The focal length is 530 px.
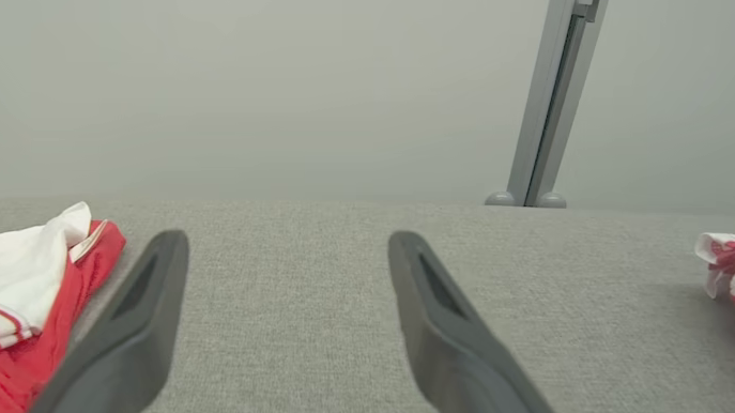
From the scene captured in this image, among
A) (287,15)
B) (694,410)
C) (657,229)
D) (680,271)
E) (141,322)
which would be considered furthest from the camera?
(287,15)

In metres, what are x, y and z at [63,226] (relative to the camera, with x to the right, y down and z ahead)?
(-0.197, 0.013, 0.318)

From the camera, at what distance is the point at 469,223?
41.2 cm

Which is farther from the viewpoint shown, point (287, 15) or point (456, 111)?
point (456, 111)

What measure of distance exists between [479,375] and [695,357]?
10.32 inches

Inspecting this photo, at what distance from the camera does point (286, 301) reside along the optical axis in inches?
11.74

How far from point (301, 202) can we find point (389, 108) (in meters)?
0.291

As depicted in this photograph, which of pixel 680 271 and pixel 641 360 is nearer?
pixel 641 360

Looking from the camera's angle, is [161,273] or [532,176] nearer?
[161,273]

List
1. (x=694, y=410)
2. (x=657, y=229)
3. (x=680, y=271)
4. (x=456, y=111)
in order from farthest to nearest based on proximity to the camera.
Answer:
(x=456, y=111), (x=657, y=229), (x=680, y=271), (x=694, y=410)

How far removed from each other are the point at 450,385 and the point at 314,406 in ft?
0.564

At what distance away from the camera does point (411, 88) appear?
0.670m

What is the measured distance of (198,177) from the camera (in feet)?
2.340

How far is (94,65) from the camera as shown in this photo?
63.1 centimetres

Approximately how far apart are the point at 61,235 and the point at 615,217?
41.0 centimetres

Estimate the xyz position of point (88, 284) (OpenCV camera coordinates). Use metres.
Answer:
(-0.160, 0.045, 0.282)

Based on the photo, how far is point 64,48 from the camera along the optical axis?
618 millimetres

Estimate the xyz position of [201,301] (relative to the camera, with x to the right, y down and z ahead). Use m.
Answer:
(-0.096, 0.055, 0.293)

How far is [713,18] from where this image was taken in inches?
25.66

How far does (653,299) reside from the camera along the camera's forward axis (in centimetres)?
32.7

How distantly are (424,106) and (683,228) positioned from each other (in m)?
0.336

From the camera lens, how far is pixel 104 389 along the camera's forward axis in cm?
6.5

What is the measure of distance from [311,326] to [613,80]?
0.568 metres
